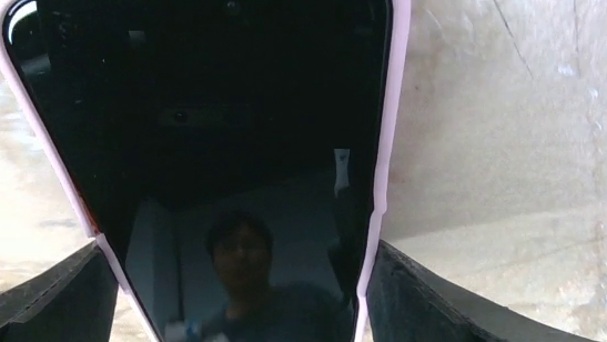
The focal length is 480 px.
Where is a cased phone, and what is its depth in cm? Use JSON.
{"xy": [211, 140], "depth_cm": 10.1}
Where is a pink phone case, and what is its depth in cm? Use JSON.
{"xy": [394, 84], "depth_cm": 9.0}
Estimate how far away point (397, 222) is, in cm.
14.7
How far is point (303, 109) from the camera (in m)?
0.095
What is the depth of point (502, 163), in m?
0.129
